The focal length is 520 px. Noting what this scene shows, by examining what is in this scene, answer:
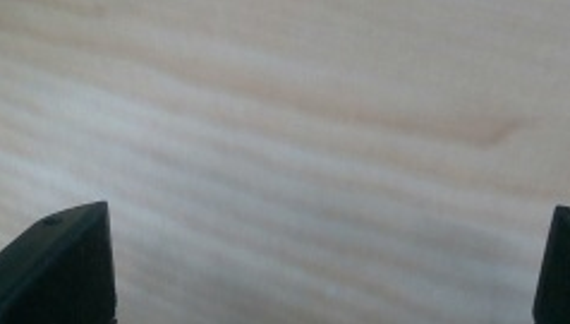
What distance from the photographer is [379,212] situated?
0.137 metres

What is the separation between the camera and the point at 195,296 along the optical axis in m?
0.123

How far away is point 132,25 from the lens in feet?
0.566

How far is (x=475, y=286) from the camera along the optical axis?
0.127m

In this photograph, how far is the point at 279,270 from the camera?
12.8cm

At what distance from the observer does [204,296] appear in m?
0.123

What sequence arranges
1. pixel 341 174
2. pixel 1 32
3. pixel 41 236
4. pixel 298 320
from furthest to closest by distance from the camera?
pixel 1 32, pixel 341 174, pixel 298 320, pixel 41 236

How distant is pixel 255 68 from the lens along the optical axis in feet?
0.535

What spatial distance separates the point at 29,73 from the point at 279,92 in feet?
0.252

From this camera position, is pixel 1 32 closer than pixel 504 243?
No

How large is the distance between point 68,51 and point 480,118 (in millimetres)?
128

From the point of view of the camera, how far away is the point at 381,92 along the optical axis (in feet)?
0.523

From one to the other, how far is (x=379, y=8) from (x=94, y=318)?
0.138m

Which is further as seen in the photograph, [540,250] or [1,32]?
[1,32]

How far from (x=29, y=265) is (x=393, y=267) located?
8.7 centimetres

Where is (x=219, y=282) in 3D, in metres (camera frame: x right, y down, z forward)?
(-0.016, 0.029, 0.125)

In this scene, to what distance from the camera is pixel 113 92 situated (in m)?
0.157

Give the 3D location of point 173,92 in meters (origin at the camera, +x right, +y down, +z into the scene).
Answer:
(-0.033, -0.020, 0.157)

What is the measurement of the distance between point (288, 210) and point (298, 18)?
0.071m

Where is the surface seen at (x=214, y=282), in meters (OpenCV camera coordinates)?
(-0.017, 0.029, 0.125)

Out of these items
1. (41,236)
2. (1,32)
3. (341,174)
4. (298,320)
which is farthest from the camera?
(1,32)

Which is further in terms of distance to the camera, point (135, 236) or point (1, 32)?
point (1, 32)

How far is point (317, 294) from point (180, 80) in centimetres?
7.8
